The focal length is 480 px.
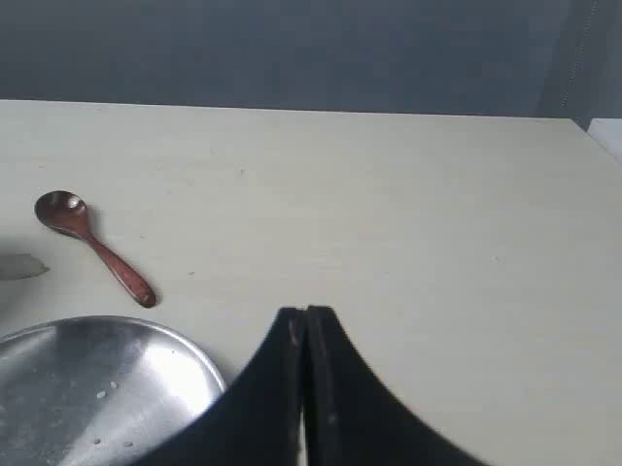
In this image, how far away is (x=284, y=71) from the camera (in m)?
0.86

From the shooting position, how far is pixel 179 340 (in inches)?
12.25

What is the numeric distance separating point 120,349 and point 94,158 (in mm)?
292

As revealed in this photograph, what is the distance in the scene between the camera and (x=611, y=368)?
0.33 meters

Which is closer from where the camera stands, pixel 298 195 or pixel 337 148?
pixel 298 195

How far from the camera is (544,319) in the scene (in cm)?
35.9

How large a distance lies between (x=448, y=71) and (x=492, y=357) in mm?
681

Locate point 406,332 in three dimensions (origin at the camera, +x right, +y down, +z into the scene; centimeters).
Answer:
(6.9, 8.5, 34.5)

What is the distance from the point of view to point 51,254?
1.313 feet

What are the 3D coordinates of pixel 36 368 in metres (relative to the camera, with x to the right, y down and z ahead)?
(-0.170, 0.097, 0.301)

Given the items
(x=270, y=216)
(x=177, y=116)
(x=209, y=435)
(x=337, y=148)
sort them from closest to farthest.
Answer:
1. (x=209, y=435)
2. (x=270, y=216)
3. (x=337, y=148)
4. (x=177, y=116)

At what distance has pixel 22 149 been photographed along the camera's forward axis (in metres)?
0.55

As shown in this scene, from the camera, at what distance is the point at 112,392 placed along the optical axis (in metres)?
0.29

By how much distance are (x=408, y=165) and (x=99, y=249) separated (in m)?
0.33

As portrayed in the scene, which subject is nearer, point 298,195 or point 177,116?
point 298,195

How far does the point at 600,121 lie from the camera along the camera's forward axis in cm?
64.2

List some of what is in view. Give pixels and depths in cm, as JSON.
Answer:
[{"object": "plate", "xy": [108, 329], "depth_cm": 31.9}]

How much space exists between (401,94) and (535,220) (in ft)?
1.65
